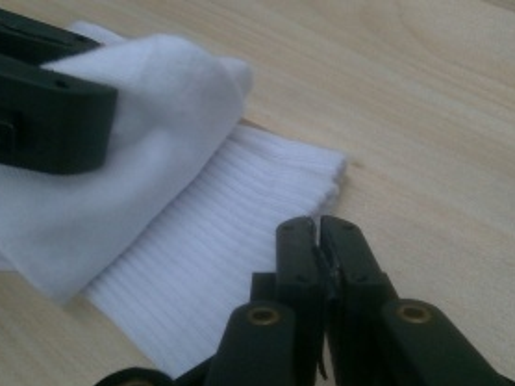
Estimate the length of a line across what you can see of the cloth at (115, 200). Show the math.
True size ~ 8.9 cm
Endpoints: (42, 292), (231, 58)
Apparent size = sqrt((231 - 42)**2 + (292 - 58)**2) = 301 px
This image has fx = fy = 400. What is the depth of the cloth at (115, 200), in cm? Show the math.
Distance = focal length * true size / apparent size = 400 * 8.9 / 301 = 11.8 cm
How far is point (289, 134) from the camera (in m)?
0.144
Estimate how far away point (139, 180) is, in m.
0.124
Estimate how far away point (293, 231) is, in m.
0.090
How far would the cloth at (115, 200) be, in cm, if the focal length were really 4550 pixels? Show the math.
Distance = focal length * true size / apparent size = 4550 * 8.9 / 301 = 134.5 cm
